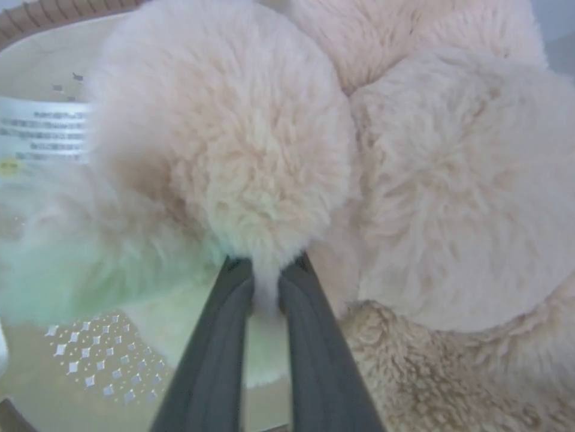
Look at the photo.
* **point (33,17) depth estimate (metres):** 0.12
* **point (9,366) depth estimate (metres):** 0.13
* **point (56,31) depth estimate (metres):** 0.13
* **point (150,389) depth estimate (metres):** 0.18
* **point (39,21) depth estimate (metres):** 0.12
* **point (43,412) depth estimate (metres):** 0.14
